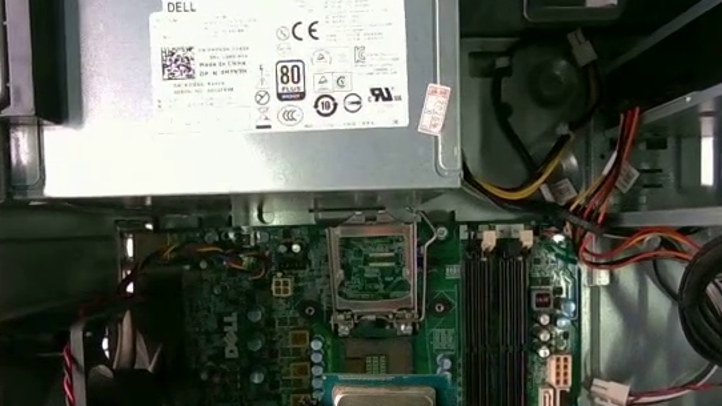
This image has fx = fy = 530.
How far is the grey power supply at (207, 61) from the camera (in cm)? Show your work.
True size ≈ 12.0 cm
Opposite edges: (67, 61), (457, 61)
Apparent size = 457 - 67 = 390 px
Depth = focal length × true size / apparent size = 530 × 12.0 / 390 = 16.3 cm
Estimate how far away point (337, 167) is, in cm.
16.2
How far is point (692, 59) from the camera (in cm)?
22.4
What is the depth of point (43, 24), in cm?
15.3
